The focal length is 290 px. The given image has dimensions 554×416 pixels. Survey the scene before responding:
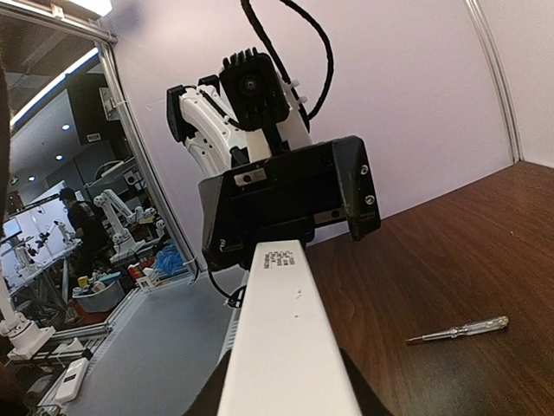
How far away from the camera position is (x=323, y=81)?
2.172 ft

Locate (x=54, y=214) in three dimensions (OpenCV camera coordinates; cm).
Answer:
(-288.4, 10.7, 296.4)

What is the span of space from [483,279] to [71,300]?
382.4cm

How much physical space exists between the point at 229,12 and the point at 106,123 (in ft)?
1.581

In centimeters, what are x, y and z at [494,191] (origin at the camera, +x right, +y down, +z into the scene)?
(49.6, -3.3, 55.9)

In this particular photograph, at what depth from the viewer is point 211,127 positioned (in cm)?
40.3

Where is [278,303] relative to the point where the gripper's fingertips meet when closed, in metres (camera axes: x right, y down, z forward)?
(-0.003, -0.021, 0.004)

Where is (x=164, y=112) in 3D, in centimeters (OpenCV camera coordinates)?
(-30.0, -24.2, 69.4)

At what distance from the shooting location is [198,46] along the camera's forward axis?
2.123 feet

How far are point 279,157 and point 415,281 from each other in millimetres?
345

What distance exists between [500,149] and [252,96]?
83.9 centimetres

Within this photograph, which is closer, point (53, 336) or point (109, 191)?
point (53, 336)

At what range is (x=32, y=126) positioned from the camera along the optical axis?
10.917ft

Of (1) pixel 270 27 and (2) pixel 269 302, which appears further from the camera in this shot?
(1) pixel 270 27

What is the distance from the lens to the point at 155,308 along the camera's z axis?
68.6cm

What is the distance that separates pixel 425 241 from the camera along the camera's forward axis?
0.520 meters

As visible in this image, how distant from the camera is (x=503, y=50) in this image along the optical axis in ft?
1.865

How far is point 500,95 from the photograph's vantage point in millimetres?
640

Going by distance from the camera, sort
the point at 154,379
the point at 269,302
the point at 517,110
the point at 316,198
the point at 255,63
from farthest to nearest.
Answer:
the point at 517,110 → the point at 154,379 → the point at 316,198 → the point at 255,63 → the point at 269,302

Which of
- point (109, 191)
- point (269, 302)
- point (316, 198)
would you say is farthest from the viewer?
point (109, 191)

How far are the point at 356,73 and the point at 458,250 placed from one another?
1.554 feet

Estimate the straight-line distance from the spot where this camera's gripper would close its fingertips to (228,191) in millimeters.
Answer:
139

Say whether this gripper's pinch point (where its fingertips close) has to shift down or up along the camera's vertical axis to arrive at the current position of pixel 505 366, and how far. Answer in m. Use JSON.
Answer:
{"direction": "down", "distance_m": 0.114}

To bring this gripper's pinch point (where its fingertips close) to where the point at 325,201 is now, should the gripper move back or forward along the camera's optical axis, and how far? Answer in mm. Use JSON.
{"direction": "forward", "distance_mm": 122}

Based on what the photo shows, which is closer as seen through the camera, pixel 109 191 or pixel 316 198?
pixel 316 198

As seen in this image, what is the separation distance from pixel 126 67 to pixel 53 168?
4215 mm

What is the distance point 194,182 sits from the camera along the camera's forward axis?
738 millimetres
